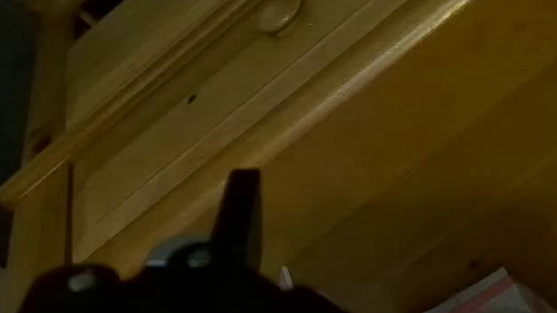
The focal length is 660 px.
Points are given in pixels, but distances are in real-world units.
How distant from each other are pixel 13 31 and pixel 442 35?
0.99 meters

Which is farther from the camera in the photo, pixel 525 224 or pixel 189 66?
pixel 189 66

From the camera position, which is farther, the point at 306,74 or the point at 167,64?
the point at 167,64

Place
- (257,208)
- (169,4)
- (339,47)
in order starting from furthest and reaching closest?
(169,4), (339,47), (257,208)

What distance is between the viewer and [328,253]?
1.535 feet

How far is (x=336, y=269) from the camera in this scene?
48.2cm

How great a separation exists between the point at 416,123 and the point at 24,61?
3.223ft

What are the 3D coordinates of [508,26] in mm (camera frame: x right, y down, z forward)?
(141, -80, 393)

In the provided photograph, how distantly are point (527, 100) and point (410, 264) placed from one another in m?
0.15

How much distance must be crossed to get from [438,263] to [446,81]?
167mm

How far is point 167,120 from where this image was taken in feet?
1.95

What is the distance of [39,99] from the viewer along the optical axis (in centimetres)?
78.9

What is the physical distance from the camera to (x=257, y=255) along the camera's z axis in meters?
0.15

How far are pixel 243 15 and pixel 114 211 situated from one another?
21.7 centimetres

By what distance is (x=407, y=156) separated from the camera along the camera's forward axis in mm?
433

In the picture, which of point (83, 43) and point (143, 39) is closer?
point (143, 39)

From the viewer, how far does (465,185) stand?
46.5 centimetres

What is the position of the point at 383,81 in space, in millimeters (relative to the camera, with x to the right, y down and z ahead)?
(64, -46, 394)

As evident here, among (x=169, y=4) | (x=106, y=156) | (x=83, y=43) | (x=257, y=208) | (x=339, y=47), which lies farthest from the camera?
(x=83, y=43)

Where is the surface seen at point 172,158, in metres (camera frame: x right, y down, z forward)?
(-0.087, 0.001, 0.550)

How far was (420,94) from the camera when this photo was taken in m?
0.41

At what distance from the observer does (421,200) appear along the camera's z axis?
1.514ft

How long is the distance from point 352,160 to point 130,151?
259mm
